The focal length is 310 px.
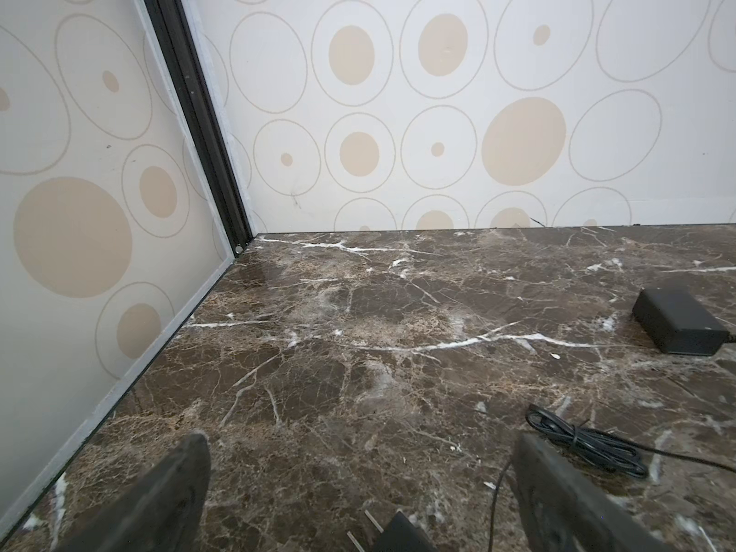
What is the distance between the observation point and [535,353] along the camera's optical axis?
262 millimetres

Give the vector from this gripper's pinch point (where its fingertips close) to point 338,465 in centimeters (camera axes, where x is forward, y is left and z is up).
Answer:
(10.8, 1.7, -6.5)

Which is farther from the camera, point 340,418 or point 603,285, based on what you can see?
point 603,285

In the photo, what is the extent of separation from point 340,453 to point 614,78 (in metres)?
0.486

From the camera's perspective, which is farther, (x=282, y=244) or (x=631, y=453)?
(x=282, y=244)

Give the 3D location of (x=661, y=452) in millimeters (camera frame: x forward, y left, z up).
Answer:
(197, -183, -103)

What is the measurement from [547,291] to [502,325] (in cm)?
7.4

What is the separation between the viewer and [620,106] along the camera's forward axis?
0.388m

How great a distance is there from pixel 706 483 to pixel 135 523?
27.7 centimetres

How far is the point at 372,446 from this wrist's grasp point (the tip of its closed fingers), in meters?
0.130

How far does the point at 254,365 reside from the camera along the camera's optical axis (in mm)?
276

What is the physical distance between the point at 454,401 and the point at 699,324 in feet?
0.638

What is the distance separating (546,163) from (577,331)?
9.87 inches

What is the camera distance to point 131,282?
0.338 meters

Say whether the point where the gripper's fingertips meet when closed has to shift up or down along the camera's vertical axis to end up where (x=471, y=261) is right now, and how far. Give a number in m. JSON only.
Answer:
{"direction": "up", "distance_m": 0.067}

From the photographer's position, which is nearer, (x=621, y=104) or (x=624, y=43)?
(x=624, y=43)

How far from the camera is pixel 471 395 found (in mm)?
235

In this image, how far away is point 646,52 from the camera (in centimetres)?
35.8

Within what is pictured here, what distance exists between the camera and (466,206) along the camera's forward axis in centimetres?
47.0

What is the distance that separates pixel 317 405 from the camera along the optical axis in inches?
9.39

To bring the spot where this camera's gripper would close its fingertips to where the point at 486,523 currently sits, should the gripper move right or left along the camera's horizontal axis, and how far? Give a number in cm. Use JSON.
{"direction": "right", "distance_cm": 6.9}

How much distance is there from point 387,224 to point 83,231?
1.213ft

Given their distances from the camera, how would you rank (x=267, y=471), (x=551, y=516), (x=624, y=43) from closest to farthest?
(x=551, y=516), (x=267, y=471), (x=624, y=43)

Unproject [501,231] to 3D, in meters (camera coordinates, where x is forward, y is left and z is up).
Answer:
(0.430, -0.184, 0.058)

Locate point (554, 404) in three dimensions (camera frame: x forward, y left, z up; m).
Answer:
(0.225, -0.135, -0.087)

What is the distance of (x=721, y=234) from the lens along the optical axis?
14.96 inches

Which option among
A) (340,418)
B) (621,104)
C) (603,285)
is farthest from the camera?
(621,104)
